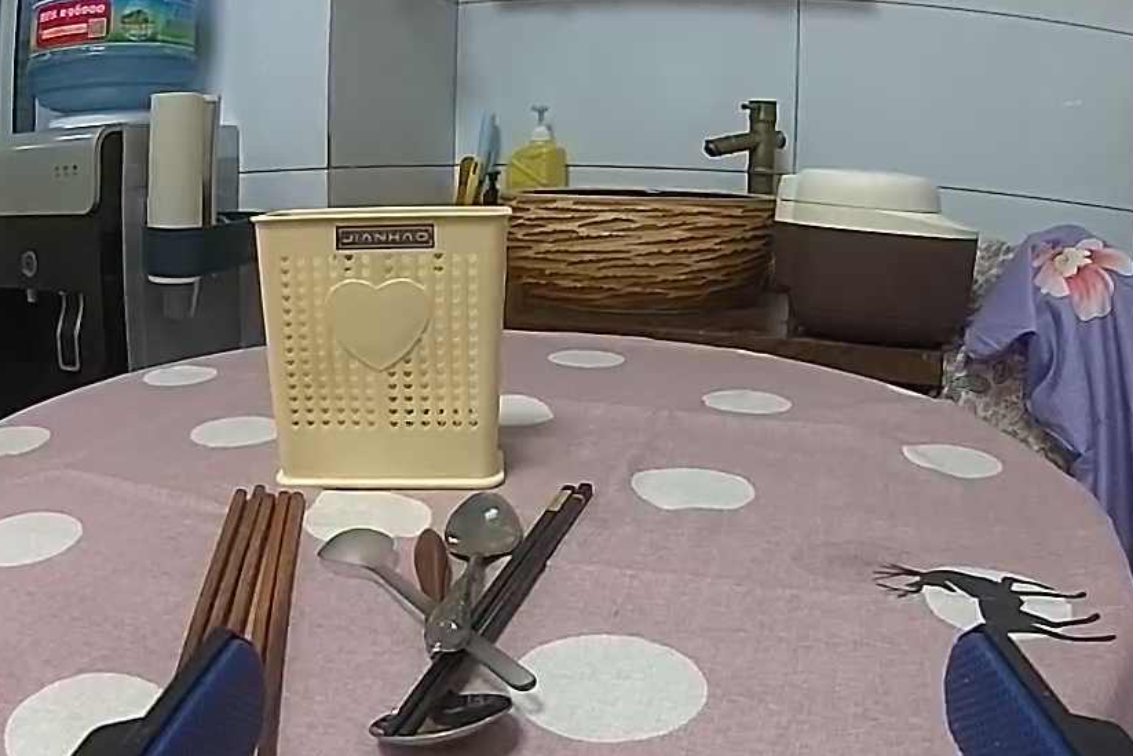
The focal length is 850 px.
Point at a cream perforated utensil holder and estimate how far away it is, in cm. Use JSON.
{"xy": [382, 302], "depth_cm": 44.1}
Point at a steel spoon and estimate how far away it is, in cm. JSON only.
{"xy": [359, 550], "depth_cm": 37.5}
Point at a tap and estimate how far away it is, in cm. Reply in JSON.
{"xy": [756, 139], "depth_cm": 122.6}
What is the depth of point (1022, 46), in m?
1.165
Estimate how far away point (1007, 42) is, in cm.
117.1
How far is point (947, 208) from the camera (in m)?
1.269
